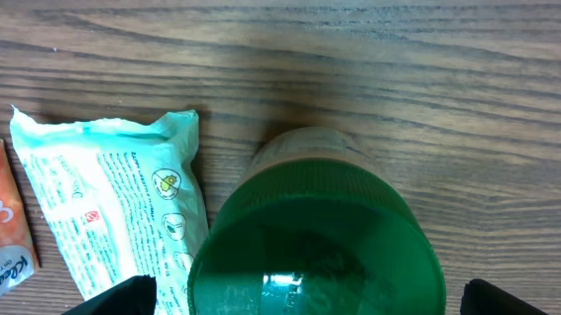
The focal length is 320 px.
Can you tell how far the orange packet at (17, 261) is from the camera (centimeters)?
15.7
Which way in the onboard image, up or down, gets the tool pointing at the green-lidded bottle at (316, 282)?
up
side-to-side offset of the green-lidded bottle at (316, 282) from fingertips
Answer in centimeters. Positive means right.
0.2
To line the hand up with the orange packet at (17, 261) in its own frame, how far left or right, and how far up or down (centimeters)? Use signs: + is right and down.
(-14.5, 3.2)
